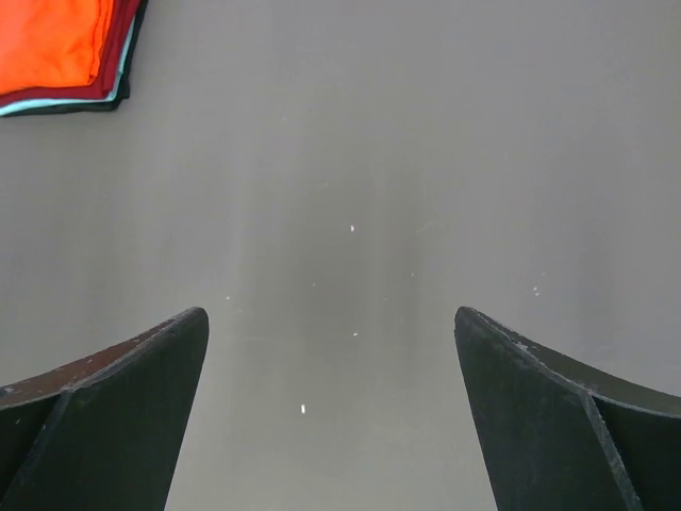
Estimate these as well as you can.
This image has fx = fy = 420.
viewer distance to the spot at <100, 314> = 500 millimeters.
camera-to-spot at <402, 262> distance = 406 millimeters.
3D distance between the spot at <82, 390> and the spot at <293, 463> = 366 millimeters.
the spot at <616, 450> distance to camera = 65 millimeters.
